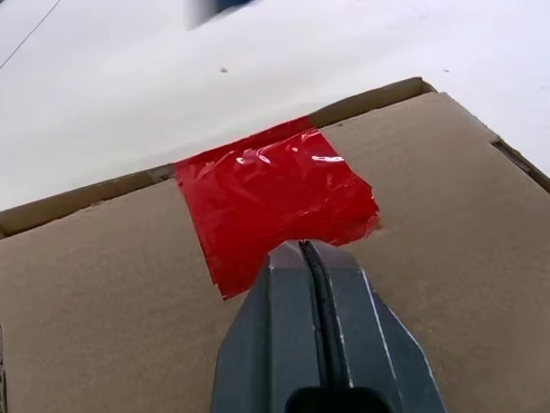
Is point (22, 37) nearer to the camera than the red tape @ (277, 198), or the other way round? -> red tape @ (277, 198)
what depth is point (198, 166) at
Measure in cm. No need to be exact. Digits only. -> 13
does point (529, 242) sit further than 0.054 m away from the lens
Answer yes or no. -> Yes.
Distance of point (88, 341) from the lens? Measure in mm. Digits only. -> 95
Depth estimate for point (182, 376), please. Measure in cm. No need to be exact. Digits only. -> 9
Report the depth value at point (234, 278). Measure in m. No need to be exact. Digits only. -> 0.10
